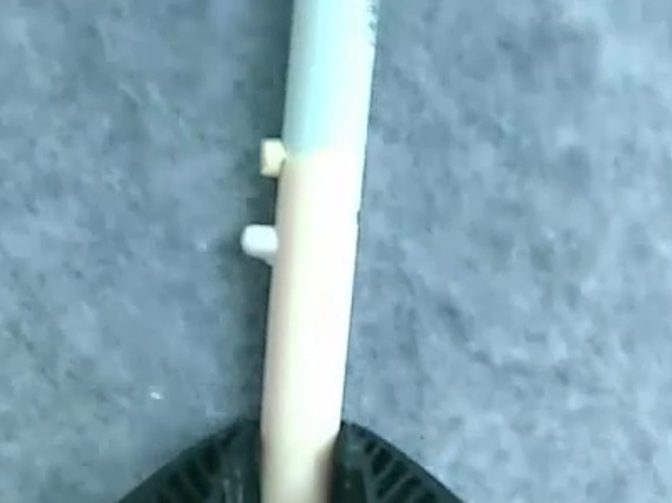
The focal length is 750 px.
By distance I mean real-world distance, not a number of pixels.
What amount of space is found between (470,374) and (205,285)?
0.145 ft

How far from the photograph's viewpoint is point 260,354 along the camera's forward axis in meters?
0.119

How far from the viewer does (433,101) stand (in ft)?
0.380

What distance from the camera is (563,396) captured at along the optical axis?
4.69 inches

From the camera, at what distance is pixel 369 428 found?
0.391ft

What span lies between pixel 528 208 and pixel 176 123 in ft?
0.181

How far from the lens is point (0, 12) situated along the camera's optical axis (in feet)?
0.378

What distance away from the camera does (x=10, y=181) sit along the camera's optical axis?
117 millimetres

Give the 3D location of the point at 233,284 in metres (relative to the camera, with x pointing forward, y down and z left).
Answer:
(0.118, 0.005, 0.016)

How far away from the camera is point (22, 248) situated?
11.7 centimetres

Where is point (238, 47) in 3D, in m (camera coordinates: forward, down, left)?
(0.116, -0.030, 0.015)

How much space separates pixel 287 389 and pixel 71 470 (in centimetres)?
4.0

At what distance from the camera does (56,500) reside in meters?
0.121

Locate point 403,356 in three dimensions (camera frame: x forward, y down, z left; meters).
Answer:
(0.118, 0.017, -0.011)

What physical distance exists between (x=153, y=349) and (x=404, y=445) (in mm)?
43

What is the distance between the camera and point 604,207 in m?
0.117

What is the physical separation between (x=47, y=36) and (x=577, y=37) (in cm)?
7.9
